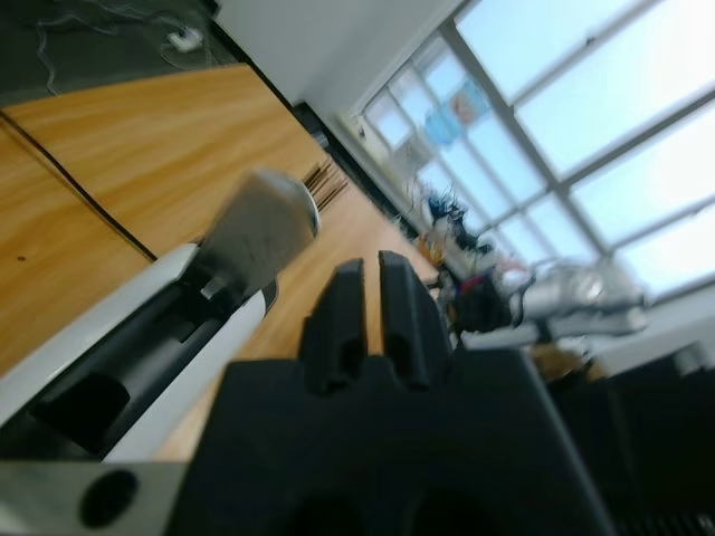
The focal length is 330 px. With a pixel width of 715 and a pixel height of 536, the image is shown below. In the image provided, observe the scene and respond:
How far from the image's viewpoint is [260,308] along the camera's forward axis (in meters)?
0.298

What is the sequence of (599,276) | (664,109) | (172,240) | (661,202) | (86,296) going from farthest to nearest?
(661,202)
(664,109)
(172,240)
(599,276)
(86,296)

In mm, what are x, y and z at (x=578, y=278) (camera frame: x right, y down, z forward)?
(288, -15, 447)

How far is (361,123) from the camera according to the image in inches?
93.05

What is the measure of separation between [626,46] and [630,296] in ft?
7.161

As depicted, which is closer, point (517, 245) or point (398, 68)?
point (398, 68)

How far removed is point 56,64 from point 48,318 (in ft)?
5.210

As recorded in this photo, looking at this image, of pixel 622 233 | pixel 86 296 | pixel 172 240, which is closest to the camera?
pixel 86 296

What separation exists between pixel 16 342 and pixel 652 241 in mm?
3076

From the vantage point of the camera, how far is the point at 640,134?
1.968 meters

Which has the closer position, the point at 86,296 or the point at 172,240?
the point at 86,296

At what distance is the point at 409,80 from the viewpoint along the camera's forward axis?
7.290 feet

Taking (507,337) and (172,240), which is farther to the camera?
(172,240)

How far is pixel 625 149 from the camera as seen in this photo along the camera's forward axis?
2.037 m

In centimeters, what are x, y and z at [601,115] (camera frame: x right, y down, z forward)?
(143.5, -105.6, 198.9)

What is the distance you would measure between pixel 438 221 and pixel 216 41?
1805mm

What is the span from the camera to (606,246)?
2391mm

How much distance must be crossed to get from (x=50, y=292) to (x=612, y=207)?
2.823m

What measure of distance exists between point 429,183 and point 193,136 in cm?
212.8

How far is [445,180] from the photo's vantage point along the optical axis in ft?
8.146

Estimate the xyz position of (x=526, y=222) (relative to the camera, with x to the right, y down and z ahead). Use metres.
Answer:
(1.211, -0.501, 2.482)

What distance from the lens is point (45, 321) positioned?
13.96 inches

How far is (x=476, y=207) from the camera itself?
8.252 feet
